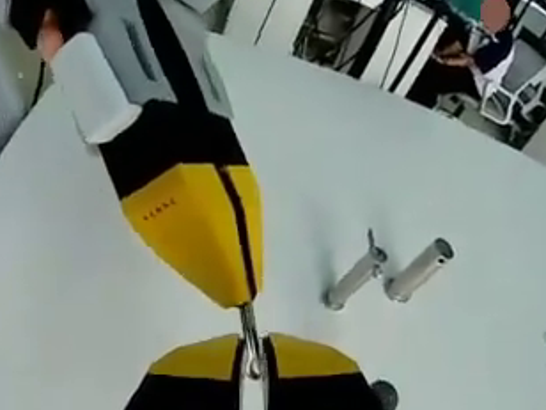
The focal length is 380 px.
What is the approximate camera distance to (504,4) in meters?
1.554

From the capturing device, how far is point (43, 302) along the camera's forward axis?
0.186m

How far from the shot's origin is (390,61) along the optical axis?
196.9cm

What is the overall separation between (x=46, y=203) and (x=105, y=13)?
180 millimetres

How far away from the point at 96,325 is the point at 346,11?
2.648 meters

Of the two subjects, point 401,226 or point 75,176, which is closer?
point 75,176

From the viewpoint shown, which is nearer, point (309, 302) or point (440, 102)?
point (309, 302)

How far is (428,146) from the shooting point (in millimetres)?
519

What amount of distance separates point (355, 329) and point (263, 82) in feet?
1.051

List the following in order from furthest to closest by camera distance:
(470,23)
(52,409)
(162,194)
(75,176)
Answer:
(470,23) > (75,176) > (52,409) > (162,194)

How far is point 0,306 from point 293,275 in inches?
7.89

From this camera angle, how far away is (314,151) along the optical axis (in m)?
0.392

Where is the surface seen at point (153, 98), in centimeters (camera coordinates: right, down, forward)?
(-3.5, -3.1, 10.4)

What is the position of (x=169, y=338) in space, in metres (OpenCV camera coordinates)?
(-0.059, 0.080, 0.207)

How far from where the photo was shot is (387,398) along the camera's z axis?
0.159 metres

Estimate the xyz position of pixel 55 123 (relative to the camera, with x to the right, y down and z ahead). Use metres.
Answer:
(-0.186, -0.068, 0.278)

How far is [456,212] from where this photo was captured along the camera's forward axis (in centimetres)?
42.7

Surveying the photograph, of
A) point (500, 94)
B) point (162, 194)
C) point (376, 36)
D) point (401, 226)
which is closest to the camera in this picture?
point (162, 194)

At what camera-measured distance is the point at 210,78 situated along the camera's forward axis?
15.0cm

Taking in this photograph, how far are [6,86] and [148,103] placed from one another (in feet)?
0.802

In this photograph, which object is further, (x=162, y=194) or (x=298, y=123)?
(x=298, y=123)

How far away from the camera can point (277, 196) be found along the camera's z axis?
32.5 centimetres
